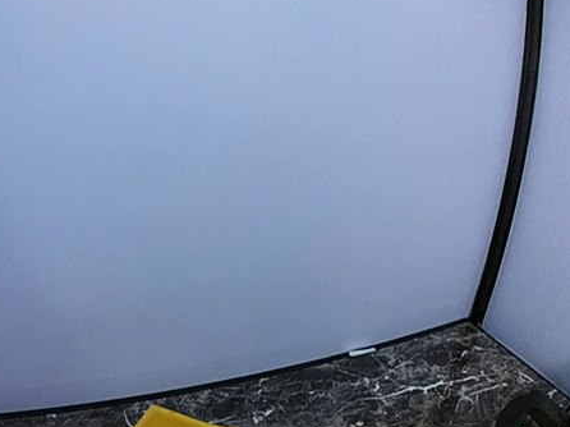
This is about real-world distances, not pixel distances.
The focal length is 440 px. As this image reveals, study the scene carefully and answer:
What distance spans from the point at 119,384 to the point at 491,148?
897 millimetres

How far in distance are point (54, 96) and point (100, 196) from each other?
0.512 feet

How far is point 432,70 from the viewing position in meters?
0.762

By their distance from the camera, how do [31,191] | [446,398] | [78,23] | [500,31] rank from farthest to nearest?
1. [500,31]
2. [446,398]
3. [31,191]
4. [78,23]

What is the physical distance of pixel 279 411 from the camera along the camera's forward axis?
69.7 centimetres

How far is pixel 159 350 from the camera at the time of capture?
2.310ft

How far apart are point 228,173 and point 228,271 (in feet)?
0.546

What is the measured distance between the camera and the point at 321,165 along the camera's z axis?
724 mm

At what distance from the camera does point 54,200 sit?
0.551 meters

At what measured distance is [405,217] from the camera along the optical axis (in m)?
0.849

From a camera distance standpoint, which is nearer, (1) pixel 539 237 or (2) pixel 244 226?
(2) pixel 244 226

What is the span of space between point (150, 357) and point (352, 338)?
0.423 meters

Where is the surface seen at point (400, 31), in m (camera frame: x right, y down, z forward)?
(0.205, -0.316, 0.704)

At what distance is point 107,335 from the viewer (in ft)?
2.142

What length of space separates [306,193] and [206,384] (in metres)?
0.396

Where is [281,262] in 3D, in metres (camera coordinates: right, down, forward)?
(-0.005, 0.085, 0.754)

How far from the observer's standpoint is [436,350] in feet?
2.933

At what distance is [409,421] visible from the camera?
27.01 inches

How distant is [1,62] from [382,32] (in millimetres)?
582

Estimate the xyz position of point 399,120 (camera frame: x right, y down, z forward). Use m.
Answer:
(0.207, -0.167, 0.765)

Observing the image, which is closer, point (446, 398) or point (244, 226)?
point (244, 226)

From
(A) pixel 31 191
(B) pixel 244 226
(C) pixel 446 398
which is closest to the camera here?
(A) pixel 31 191

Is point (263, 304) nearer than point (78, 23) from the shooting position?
No
